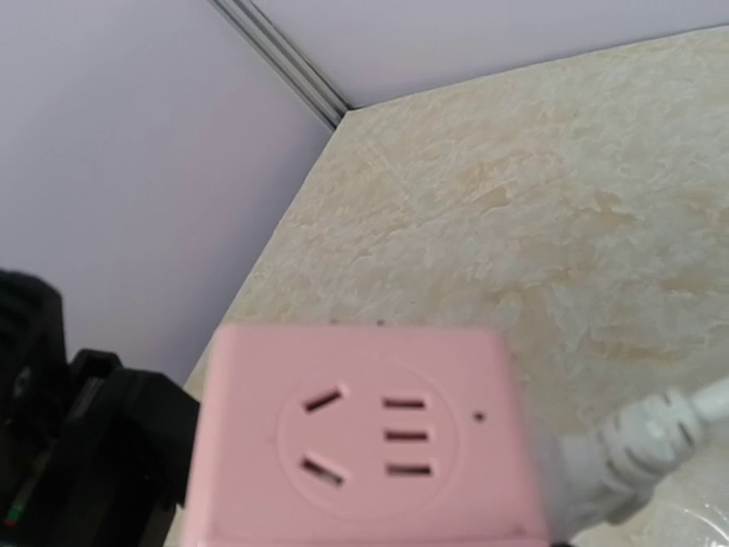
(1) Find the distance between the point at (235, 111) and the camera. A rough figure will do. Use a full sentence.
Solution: From the lens, the point at (235, 111) is about 76 cm away.
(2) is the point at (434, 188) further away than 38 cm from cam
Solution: yep
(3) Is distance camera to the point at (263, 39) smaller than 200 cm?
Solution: yep
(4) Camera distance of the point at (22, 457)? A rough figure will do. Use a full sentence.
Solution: The point at (22, 457) appears at a camera distance of 12 cm.
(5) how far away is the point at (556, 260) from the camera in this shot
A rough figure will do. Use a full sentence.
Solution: The distance from the camera to the point at (556, 260) is 43 cm.
